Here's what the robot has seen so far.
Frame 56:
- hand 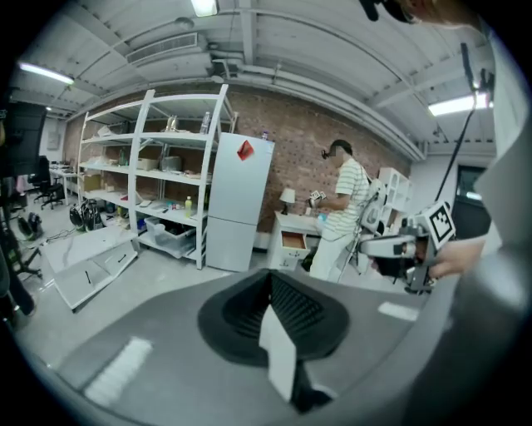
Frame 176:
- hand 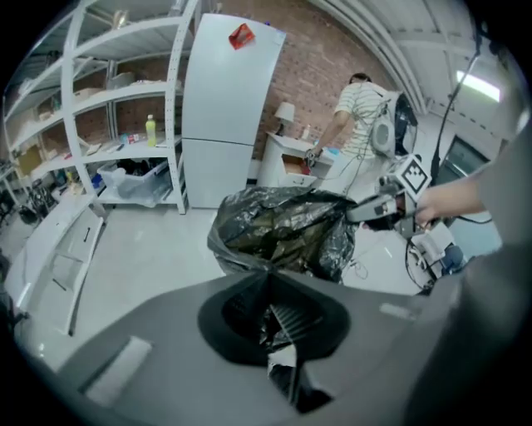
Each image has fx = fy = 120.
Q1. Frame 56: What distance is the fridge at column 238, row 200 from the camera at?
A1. 123 cm.

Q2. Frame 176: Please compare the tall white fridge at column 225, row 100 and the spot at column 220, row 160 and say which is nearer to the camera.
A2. The tall white fridge at column 225, row 100.

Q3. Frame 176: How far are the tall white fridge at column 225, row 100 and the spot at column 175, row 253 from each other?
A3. 114 cm.

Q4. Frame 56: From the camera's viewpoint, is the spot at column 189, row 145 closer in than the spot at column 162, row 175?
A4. No.

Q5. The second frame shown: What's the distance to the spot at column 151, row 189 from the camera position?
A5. 75 cm.

